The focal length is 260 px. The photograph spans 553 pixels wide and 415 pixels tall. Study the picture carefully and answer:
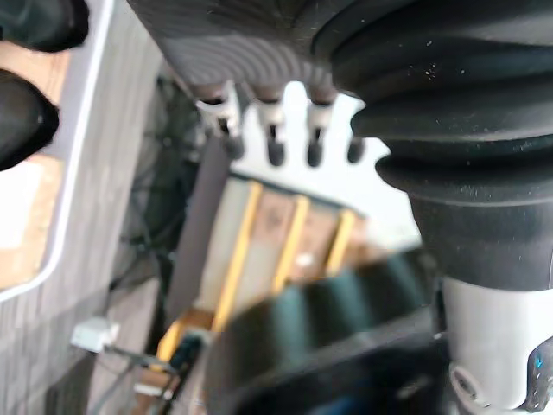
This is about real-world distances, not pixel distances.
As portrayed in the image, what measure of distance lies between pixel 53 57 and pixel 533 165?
535mm

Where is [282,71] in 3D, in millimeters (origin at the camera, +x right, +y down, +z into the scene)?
(-1, -51, 92)

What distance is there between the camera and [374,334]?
0.133 meters

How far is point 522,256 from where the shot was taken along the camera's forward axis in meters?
0.058

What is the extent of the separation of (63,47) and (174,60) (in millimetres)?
391

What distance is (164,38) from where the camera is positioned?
0.081m

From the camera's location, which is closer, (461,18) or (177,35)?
(461,18)

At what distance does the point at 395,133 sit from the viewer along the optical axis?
0.192 feet

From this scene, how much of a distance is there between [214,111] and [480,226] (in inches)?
4.46

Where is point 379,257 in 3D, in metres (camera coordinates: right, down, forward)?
(0.059, 0.026, 0.162)

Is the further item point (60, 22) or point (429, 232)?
point (60, 22)

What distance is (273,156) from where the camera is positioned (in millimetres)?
175

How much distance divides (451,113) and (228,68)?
0.076 meters

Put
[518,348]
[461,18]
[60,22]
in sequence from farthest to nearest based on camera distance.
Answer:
[60,22] > [518,348] > [461,18]

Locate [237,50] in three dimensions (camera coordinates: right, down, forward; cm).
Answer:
(-1.5, -5.3, 8.5)

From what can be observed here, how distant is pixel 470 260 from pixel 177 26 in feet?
0.340

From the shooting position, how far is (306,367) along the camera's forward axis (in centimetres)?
13.2

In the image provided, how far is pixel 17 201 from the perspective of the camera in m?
0.375

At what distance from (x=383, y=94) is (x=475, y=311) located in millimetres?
62

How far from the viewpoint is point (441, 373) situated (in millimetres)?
202

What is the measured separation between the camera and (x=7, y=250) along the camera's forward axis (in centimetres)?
38.0

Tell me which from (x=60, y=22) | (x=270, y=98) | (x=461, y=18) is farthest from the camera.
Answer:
(x=60, y=22)

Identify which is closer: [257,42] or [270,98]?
[257,42]
